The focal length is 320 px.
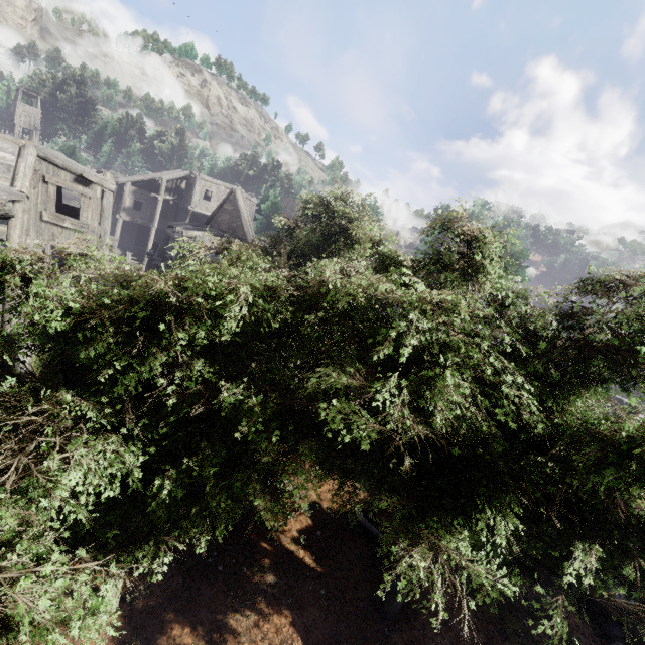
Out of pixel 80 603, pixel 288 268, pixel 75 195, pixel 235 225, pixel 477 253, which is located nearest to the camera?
pixel 80 603

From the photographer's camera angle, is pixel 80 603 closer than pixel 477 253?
Yes

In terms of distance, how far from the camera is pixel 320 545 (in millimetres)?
8586

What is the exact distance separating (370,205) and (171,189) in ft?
82.5

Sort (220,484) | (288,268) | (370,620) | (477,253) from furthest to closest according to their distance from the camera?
(288,268) > (370,620) > (477,253) > (220,484)

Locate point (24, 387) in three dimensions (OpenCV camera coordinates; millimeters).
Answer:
(-3751, 819, 4062)

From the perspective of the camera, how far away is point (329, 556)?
830cm

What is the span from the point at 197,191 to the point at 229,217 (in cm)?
1089

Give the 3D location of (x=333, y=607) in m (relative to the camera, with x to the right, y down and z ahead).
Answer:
(0.24, 6.38, 7.22)

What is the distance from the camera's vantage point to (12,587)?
2.36 metres

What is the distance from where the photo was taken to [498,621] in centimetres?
779

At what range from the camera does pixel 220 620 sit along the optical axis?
6.61 m

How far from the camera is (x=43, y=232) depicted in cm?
1149

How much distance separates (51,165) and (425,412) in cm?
1420

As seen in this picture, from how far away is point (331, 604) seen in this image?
7273 millimetres

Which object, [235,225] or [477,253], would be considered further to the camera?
[235,225]

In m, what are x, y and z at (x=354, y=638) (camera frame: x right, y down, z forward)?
(0.65, 6.52, 6.65)

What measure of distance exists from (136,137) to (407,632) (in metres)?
91.6

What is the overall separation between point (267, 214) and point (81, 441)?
36.4 meters

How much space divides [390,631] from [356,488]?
3.56 metres

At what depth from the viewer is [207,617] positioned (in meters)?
6.59

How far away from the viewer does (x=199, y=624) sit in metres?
6.45
